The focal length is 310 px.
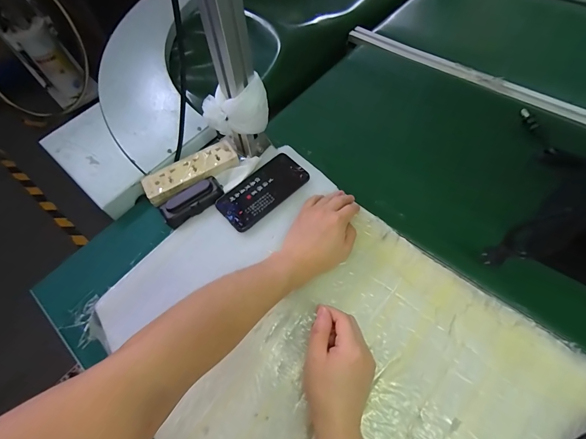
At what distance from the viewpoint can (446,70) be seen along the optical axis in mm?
696

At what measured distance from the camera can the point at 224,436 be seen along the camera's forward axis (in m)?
0.372

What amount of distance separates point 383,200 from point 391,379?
0.277 m

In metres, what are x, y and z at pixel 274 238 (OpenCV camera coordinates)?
(-0.030, 0.028, 0.495)

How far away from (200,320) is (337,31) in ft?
2.622

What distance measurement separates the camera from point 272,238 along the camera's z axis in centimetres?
49.4

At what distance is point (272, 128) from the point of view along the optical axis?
613 mm

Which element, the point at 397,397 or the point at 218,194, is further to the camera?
the point at 218,194

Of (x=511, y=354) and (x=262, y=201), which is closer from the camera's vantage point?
(x=511, y=354)

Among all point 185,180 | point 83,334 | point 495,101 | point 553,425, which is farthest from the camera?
point 495,101

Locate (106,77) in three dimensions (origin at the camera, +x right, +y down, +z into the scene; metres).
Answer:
(-0.433, -0.332, 0.686)

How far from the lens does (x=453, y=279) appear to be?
0.456m

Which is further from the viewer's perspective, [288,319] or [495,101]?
[495,101]

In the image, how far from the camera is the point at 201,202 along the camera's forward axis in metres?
0.511

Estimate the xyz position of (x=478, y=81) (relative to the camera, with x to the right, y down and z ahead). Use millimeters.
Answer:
(386, -291, 667)

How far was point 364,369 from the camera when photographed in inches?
13.82

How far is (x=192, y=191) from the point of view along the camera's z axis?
0.513 meters

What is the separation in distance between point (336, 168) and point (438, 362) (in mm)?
342

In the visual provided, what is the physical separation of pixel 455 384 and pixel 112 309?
0.466 metres

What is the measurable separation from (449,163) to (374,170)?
13.0cm

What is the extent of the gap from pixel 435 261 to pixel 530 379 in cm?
16.6

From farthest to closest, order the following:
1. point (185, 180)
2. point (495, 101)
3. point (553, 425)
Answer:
point (495, 101)
point (185, 180)
point (553, 425)

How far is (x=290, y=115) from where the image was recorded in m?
0.631
